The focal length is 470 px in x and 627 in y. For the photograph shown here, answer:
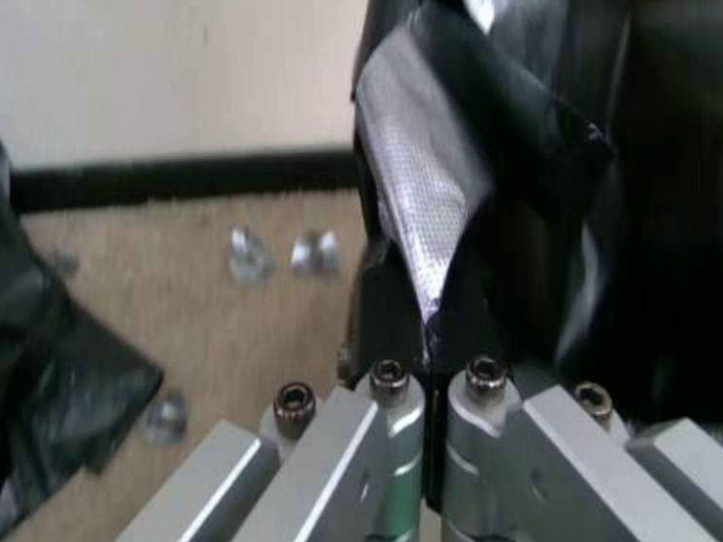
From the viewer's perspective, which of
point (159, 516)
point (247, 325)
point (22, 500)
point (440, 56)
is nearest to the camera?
point (159, 516)

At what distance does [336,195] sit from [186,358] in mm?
241

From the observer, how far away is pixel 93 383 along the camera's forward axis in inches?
17.08

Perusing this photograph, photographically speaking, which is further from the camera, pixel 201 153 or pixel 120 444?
pixel 201 153

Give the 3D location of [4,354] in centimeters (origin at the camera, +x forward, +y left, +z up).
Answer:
(40.2, 30.5, -5.4)

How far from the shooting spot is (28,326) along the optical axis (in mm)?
455

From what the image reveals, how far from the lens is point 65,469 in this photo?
1.345 feet

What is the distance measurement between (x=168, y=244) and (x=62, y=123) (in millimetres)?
159

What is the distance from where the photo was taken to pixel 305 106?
55.4 centimetres

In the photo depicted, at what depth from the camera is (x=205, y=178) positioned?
592mm

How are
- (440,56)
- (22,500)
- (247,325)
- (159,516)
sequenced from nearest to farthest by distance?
(159,516) < (440,56) < (22,500) < (247,325)

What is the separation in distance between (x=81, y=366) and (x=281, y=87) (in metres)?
0.299

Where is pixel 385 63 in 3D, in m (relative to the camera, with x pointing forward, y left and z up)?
(0.133, -0.007, 0.044)

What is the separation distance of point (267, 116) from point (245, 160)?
0.056 m

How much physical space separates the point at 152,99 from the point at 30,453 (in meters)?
0.299

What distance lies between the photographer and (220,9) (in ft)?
1.595

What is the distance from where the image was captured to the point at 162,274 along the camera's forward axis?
0.542m

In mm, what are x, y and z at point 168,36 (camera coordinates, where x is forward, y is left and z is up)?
(497, 205, 189)

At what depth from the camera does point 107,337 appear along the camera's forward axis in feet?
1.535

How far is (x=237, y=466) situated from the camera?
83 millimetres

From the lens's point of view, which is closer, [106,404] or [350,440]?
[350,440]

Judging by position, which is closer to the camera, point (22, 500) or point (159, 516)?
point (159, 516)
